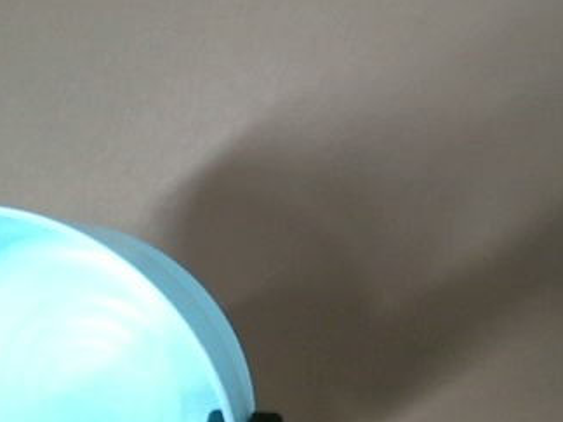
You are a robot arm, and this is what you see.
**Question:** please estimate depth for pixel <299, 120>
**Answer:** 252 millimetres

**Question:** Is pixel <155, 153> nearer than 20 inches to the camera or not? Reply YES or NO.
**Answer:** YES

